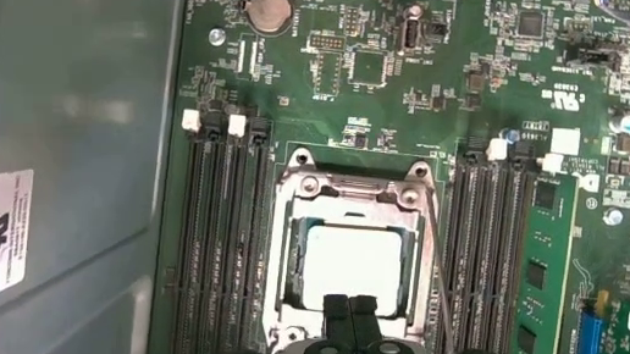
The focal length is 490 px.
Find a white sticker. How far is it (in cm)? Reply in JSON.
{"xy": [4, 239], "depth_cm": 11.9}
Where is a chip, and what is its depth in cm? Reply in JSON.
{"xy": [530, 20], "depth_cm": 22.7}
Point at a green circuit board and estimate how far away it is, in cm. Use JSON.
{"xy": [376, 95], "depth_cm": 22.8}
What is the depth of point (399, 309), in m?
0.223
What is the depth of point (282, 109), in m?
0.228
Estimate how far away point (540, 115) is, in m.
0.227
